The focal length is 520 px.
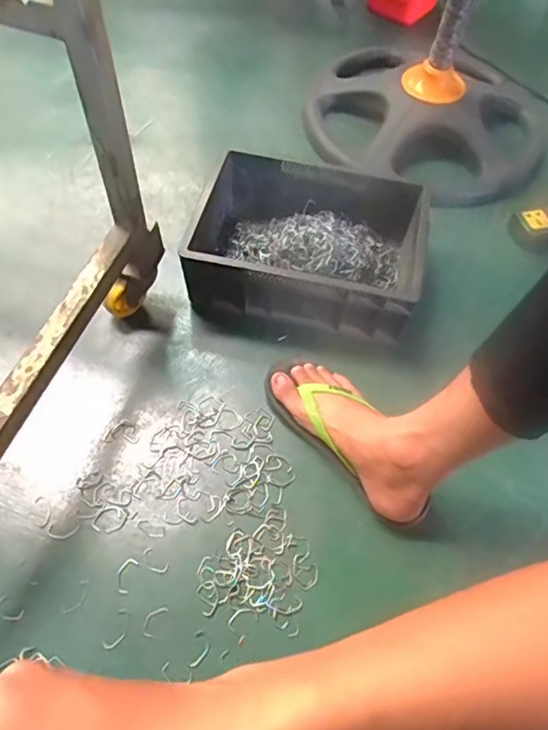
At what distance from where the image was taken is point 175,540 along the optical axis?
2.064 ft

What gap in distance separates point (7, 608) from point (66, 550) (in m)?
0.081

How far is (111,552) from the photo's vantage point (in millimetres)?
619

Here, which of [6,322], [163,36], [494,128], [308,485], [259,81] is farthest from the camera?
[163,36]

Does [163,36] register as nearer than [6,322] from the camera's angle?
No

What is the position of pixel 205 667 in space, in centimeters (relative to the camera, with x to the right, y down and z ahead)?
(-7.4, 32.7, 56.2)

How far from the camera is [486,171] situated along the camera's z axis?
96.6 cm

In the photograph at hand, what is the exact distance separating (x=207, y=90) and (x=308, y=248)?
0.616 meters

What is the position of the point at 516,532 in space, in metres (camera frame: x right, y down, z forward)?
(0.306, 0.211, 0.649)

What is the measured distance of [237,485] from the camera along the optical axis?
667mm

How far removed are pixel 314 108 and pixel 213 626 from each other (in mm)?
954

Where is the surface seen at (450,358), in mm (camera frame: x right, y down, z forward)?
(264, -9, 768)

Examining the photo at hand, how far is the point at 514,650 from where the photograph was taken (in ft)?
0.780

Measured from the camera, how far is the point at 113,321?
0.779 meters

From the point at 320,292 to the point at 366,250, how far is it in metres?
0.150

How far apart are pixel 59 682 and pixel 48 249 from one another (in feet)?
2.575

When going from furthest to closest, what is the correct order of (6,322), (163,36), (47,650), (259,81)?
1. (163,36)
2. (259,81)
3. (6,322)
4. (47,650)

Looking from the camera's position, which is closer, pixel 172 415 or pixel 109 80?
pixel 109 80

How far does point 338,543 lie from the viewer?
0.631 m

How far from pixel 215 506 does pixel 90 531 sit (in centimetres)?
15.3

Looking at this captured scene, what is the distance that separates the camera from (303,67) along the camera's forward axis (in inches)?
44.43

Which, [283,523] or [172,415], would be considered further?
[172,415]

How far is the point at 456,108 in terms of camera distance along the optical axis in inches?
39.07
